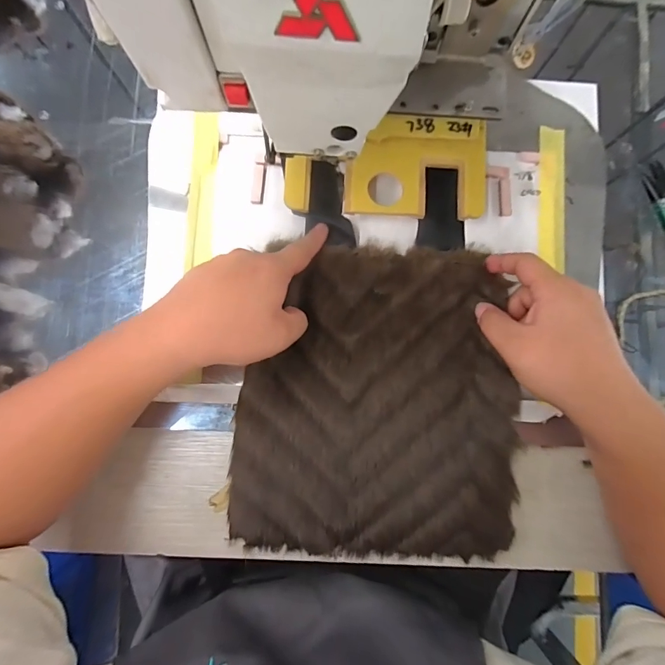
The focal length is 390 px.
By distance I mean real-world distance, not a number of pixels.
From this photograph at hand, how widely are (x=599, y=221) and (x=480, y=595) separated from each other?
40.9 centimetres

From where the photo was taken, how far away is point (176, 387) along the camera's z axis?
345mm

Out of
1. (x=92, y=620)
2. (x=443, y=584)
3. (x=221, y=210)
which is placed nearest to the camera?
(x=221, y=210)

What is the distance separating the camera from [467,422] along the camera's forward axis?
13.19 inches

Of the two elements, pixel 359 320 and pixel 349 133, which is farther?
pixel 359 320

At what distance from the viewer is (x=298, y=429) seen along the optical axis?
1.097ft

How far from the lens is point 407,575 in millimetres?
436

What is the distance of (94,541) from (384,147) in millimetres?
448

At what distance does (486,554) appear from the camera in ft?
1.141

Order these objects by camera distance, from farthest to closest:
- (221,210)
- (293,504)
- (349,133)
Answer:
(221,210) > (293,504) > (349,133)

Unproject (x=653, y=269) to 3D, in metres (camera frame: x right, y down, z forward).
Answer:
(0.313, -0.061, 0.375)

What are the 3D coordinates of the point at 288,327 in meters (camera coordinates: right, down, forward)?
(-0.034, -0.004, 0.295)

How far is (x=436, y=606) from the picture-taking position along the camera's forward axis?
1.354ft

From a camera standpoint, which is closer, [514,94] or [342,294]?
[342,294]

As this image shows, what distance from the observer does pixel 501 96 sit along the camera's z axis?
0.352m

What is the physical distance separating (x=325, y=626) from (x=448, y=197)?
0.372 meters

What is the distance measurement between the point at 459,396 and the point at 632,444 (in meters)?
0.121

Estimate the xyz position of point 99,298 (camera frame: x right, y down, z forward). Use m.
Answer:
(-0.215, -0.031, 0.356)

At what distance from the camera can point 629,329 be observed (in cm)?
37.1

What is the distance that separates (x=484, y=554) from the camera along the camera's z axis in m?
0.347

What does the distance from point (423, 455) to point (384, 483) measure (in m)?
0.042

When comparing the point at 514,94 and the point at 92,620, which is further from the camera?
the point at 92,620

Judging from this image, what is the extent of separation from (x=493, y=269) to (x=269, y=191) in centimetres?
21.9
